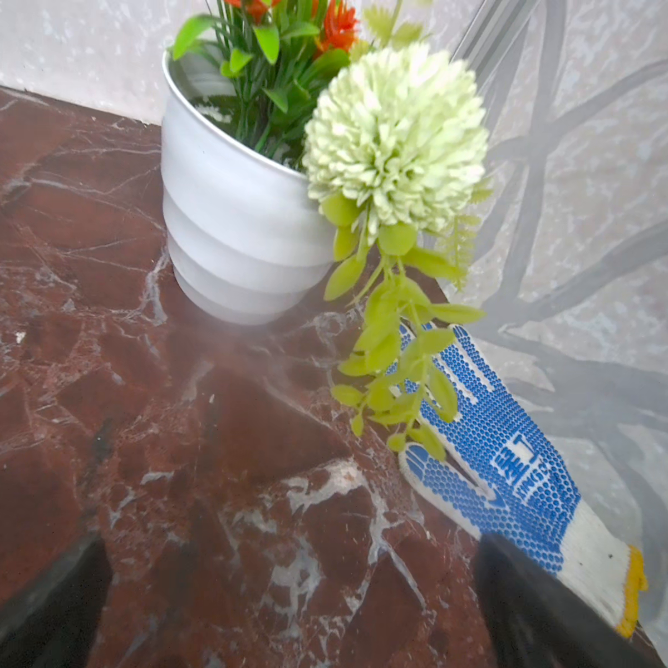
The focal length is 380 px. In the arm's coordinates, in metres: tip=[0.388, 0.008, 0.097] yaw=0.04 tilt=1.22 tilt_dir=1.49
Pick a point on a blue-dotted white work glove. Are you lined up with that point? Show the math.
Blue-dotted white work glove: pixel (507, 462)
Going straight down, the gripper lands at: (218, 610)
Gap right in the picture ≈ 0.190 m
Gap up in the picture ≈ 0.084 m
Picture right, in the arm's axes = (cos(yaw), sin(yaw)) = (cos(0.04), sin(0.04)) = (0.999, 0.040)
Picture up, in the arm's axes = (-sin(yaw), cos(yaw)) = (-0.040, 0.999)
Move = gap right · picture right + gap up · picture up = 0.190 · (0.999, 0.040) + 0.084 · (-0.040, 0.999) = (0.186, 0.092) m
Target = tip + move = (0.388, 0.008) + (0.186, 0.092) = (0.574, 0.100) m
Distance to move = √(0.186² + 0.092²) = 0.208 m
Lined up (within 0.02 m)? 0.208 ≥ 0.02, so no
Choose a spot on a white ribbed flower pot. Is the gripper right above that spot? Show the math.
White ribbed flower pot: pixel (240, 220)
Going straight down, the gripper lands at: (218, 610)
Gap right in the picture ≈ -0.021 m (measured parallel to the ground, though from here the point appears right of the landing spot)
Gap up in the picture ≈ 0.128 m
Picture right, in the arm's axes = (cos(yaw), sin(yaw)) = (cos(0.04), sin(0.04)) = (0.999, 0.040)
Picture up, in the arm's axes = (-sin(yaw), cos(yaw)) = (-0.040, 0.999)
Move = gap right · picture right + gap up · picture up = -0.021 · (0.999, 0.040) + 0.128 · (-0.040, 0.999) = (-0.026, 0.127) m
Target = tip + move = (0.388, 0.008) + (-0.026, 0.127) = (0.362, 0.135) m
Distance to move = √((-0.026)² + 0.127²) = 0.130 m
Lined up (within 0.02 m)? 0.130 ≥ 0.02, so no
